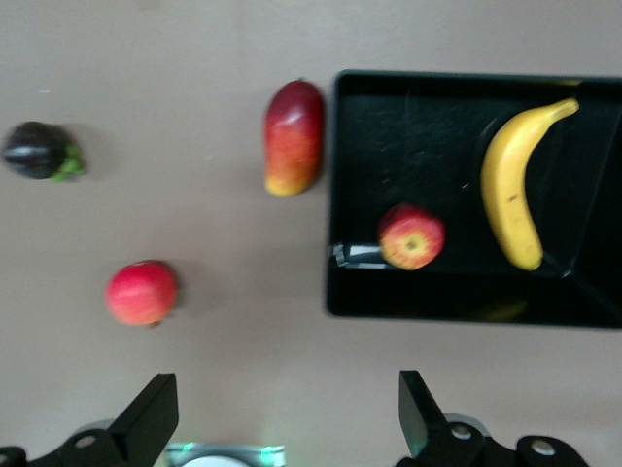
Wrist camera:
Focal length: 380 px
OK, so which way does the banana need to be slid to line up with the gripper, left or right in this view? -> left
When the banana is moved to the apple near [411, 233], does it go right or left in the photo? -> left
When the banana is moved to the apple, is the motion up or down in the image? -> down
